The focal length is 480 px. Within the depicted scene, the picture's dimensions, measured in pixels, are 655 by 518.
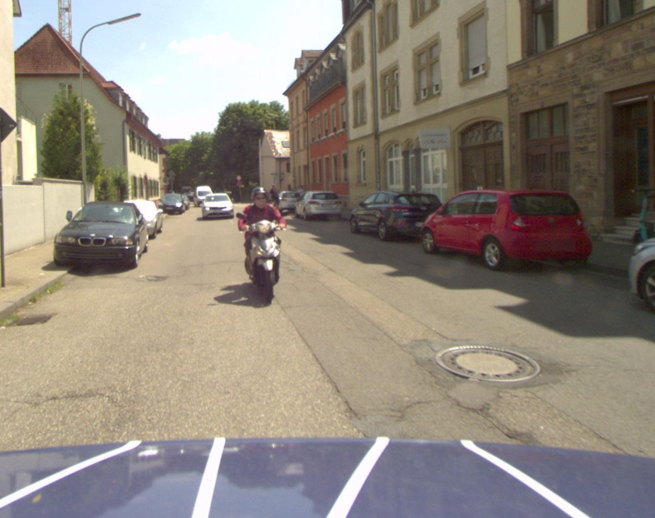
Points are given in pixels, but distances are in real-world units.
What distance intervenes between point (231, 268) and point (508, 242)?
523 cm

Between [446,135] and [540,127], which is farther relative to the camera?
[446,135]

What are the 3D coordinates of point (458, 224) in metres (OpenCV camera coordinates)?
(2.46, -0.75, 10.53)

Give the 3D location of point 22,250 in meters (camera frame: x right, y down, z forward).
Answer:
(-7.97, -0.13, 11.26)

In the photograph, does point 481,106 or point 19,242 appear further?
point 481,106

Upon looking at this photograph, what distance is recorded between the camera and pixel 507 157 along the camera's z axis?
15.5 meters

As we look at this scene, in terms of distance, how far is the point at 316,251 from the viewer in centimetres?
1309

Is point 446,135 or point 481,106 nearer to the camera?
point 481,106

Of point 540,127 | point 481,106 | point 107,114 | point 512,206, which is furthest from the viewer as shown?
point 107,114

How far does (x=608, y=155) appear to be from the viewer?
12289 millimetres

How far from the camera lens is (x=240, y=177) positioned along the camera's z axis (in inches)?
2425

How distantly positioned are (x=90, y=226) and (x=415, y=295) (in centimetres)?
681

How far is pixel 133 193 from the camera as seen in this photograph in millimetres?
27698

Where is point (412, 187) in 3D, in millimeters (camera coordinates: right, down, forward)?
(3497, -3289, 22770)

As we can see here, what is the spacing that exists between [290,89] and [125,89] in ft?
58.3

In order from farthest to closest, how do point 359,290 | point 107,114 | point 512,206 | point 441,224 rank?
point 107,114 → point 441,224 → point 512,206 → point 359,290

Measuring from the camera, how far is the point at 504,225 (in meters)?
9.25

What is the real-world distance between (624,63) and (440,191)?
9.20 meters

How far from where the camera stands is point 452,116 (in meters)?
18.2

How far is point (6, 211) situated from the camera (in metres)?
10.2

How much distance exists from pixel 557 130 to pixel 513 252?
25.6 feet

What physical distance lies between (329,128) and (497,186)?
19822mm

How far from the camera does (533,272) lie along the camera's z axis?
1051 cm
